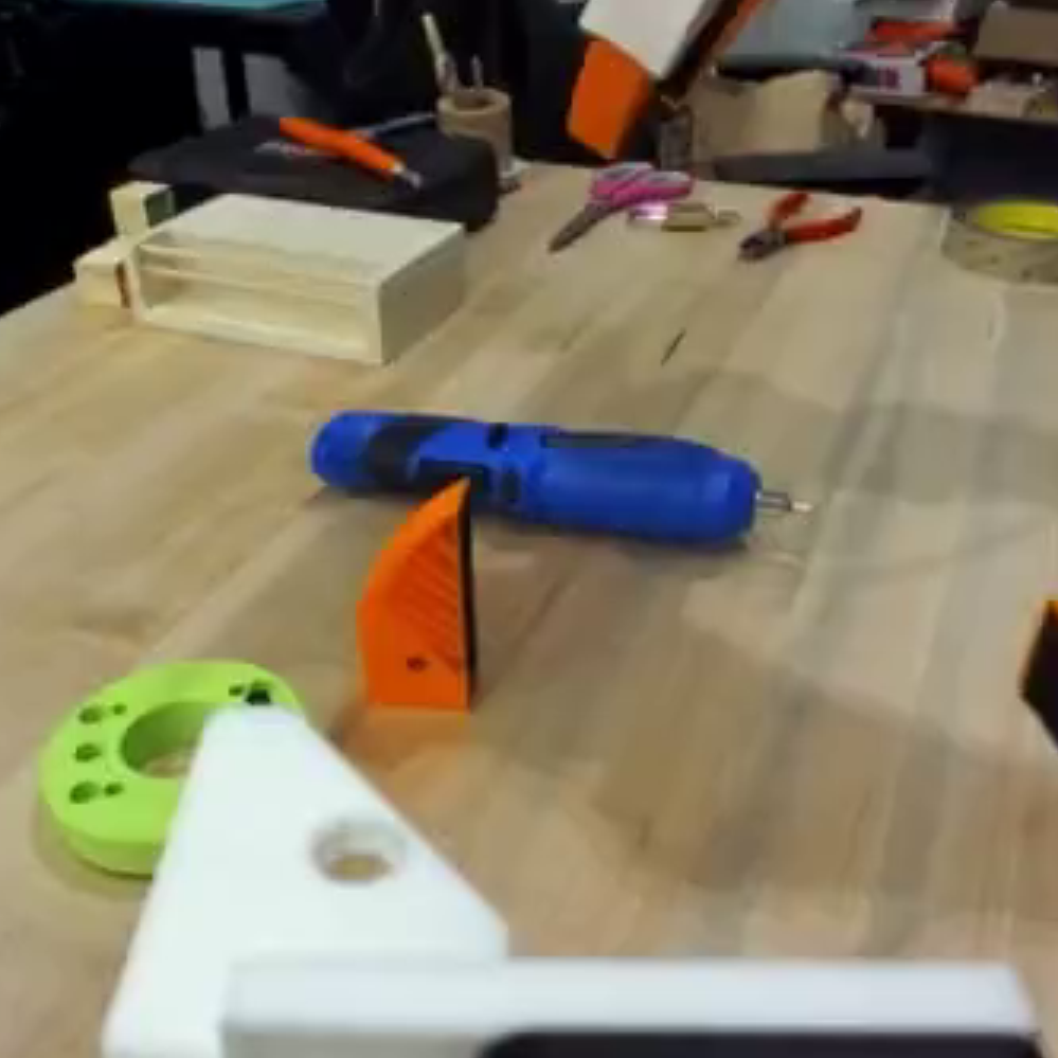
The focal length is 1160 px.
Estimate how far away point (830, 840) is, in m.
0.37
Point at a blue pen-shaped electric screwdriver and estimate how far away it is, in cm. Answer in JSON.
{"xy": [652, 487], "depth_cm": 48.9}
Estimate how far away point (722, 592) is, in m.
0.49
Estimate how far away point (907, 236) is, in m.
0.85
